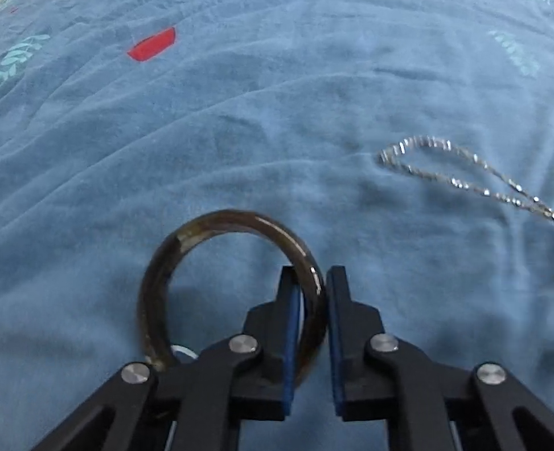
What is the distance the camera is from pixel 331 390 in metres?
0.120

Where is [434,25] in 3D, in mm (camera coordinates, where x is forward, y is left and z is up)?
(272, -150, 190)

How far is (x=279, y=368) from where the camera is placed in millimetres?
79

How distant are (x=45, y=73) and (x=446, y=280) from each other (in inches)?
12.69

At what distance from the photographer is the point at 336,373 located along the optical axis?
7.8cm

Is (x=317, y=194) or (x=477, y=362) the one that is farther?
(x=317, y=194)

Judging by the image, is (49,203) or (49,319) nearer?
(49,319)

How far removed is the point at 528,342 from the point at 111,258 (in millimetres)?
192

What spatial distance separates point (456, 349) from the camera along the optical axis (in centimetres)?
12.5

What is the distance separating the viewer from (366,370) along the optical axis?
77 millimetres

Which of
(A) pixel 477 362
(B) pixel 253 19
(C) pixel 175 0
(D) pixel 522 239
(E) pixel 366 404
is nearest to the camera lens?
(E) pixel 366 404

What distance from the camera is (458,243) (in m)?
0.149

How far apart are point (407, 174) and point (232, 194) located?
8.9 cm

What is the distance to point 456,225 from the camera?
0.154 meters

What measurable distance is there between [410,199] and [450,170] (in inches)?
1.34

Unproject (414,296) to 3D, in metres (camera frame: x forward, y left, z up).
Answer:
(0.138, -0.057, -0.031)

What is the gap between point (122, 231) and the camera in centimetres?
15.4

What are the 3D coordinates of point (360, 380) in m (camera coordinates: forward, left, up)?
(0.074, -0.018, -0.036)

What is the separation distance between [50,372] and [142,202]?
0.093m

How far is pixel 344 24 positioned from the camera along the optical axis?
10.15 inches

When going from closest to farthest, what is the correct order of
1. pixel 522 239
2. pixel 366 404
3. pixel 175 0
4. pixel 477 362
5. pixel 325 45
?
pixel 366 404, pixel 477 362, pixel 522 239, pixel 325 45, pixel 175 0

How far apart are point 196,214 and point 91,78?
153 millimetres

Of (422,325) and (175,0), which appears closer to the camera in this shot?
(422,325)
